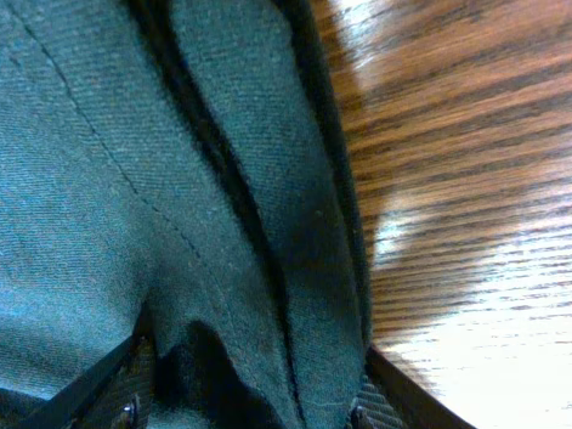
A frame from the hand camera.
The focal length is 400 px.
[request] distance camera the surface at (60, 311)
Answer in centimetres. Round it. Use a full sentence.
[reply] In this image, the depth of the surface at (60, 311) is roughly 10 cm.
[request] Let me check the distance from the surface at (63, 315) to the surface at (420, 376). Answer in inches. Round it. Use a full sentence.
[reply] The 3D distance between the surface at (63, 315) and the surface at (420, 376) comes to 4 in.
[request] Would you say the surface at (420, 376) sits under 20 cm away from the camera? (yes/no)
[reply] Yes
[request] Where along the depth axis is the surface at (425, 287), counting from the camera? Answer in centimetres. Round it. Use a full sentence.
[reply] In camera coordinates, the surface at (425, 287) has a depth of 8 cm.
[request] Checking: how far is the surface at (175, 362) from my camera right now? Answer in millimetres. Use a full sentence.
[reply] In camera coordinates, the surface at (175, 362) has a depth of 98 mm.
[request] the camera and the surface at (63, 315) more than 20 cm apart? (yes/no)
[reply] No
